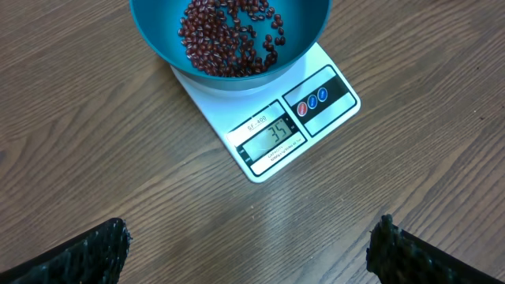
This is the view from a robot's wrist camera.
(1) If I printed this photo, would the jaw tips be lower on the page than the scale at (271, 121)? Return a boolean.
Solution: True
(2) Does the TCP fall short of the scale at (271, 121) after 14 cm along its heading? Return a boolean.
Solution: True
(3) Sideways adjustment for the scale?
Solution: 1.9 cm to the right
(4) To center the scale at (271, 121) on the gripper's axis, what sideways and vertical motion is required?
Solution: 1.9 cm to the right; 2.7 cm down
